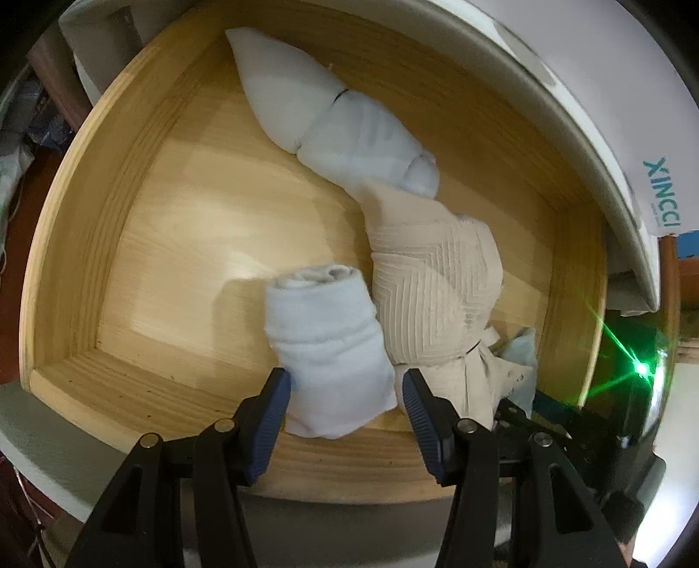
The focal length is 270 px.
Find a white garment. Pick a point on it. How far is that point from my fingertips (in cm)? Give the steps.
Where the fingertips would meet: at (345, 370), depth ≈ 13.1 cm
White garment: at (321, 326), depth ≈ 11.5 cm
Ahead = object depth - fingertip depth = 11.5 - 13.1 = -1.6 cm
Right of the fingertips ≈ -1.0 cm
Down from the fingertips ≈ -2.4 cm
Total distance = √(ahead² + right² + down²) = √((-1.6)² + (-1.0)² + (-2.4)²) = 3.1 cm
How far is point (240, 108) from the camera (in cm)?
14.8
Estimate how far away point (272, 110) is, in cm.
12.6
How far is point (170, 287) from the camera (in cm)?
14.3
